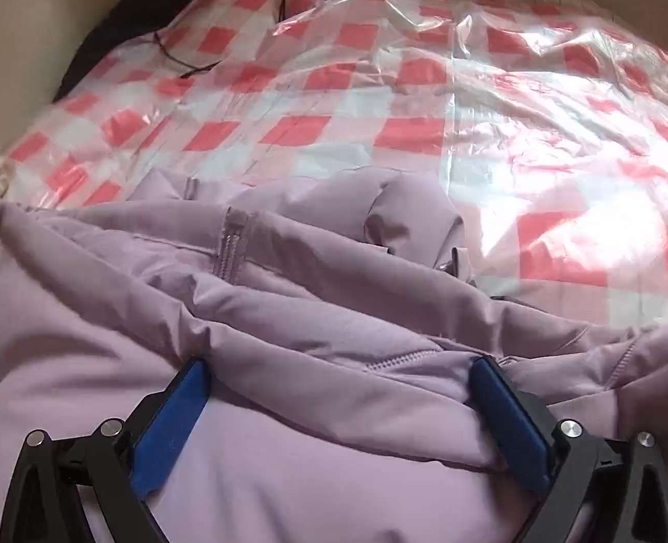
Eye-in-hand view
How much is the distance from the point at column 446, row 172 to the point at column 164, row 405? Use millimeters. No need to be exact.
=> 227 millimetres
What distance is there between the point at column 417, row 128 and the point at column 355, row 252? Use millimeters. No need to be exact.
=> 189 millimetres
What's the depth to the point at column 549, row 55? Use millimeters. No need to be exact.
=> 289 millimetres
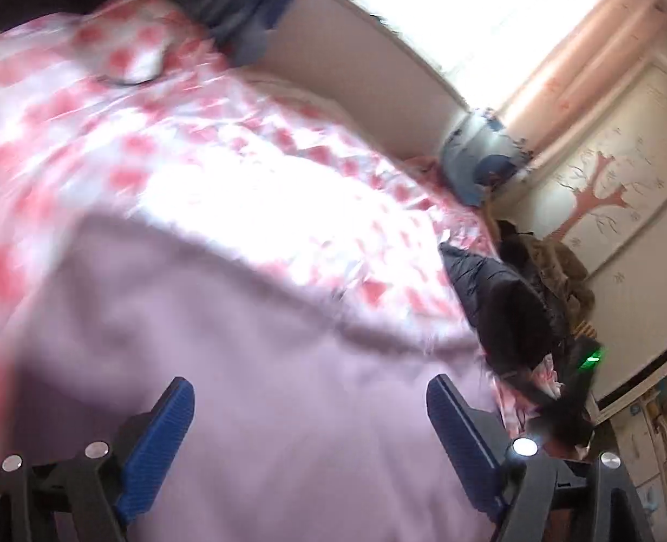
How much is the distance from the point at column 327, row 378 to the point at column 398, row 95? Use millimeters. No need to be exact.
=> 1241 millimetres
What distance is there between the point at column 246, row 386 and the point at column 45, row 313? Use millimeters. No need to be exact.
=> 188 millimetres
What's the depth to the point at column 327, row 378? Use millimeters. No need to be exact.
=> 352 millimetres
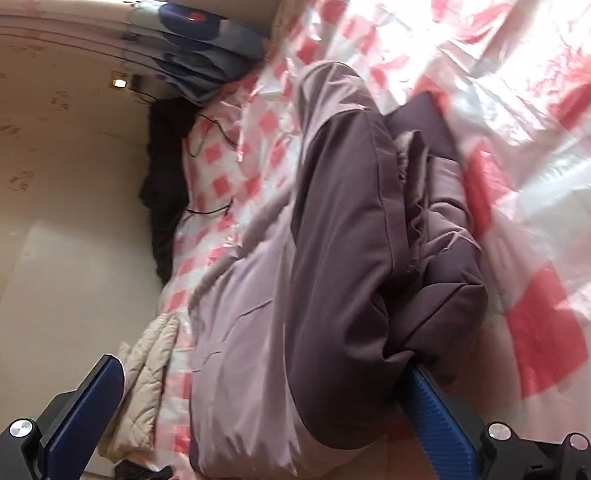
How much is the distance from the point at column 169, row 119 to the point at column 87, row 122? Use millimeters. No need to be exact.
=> 533 millimetres
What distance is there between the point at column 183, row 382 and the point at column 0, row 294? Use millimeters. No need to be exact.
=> 780 millimetres
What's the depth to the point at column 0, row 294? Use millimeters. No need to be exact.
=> 786 millimetres
